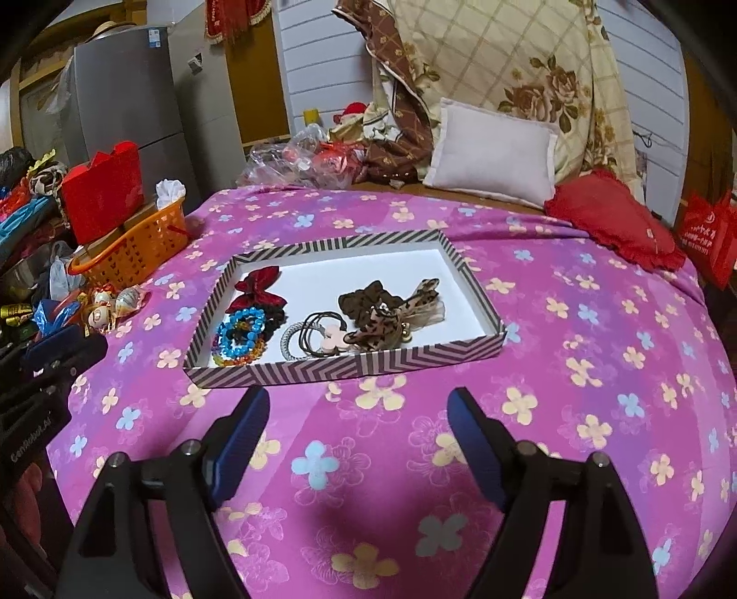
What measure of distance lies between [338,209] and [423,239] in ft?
0.838

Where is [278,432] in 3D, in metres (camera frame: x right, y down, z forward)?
(-0.069, 0.106, 0.231)

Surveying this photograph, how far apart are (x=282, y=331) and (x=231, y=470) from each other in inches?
10.32

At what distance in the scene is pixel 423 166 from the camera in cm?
78.4

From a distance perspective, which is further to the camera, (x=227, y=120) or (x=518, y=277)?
(x=227, y=120)

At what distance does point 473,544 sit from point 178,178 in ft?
5.327

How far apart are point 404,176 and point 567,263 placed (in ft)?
1.913

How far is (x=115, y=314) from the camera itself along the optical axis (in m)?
0.377

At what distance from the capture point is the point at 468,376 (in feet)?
0.838

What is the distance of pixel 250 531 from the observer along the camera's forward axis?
0.163 metres

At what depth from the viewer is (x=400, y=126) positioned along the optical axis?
2.503 feet

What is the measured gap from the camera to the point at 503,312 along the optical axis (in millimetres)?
313

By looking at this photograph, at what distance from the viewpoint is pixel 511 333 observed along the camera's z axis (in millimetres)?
287

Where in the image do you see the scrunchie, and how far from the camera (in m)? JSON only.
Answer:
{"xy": [369, 299], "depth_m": 0.314}

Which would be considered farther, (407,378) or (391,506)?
(407,378)

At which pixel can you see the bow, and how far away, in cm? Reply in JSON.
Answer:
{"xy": [258, 288], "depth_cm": 37.6}

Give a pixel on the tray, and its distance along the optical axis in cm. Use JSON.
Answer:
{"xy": [354, 366], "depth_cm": 25.3}

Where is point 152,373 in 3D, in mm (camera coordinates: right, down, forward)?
(-266, 77, 294)

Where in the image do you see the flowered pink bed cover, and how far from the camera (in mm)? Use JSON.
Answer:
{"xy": [575, 332], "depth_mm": 272}

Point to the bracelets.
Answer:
(242, 334)

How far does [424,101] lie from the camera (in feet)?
2.388

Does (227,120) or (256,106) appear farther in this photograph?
(227,120)
